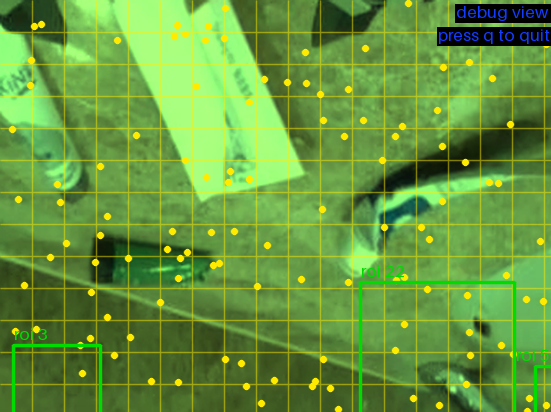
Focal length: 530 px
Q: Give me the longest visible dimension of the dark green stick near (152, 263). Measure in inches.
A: 3.9 inches end to end.
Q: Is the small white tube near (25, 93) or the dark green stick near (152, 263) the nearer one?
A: Closer: the small white tube
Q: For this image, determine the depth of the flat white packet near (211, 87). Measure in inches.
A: Maybe 10.8 inches.
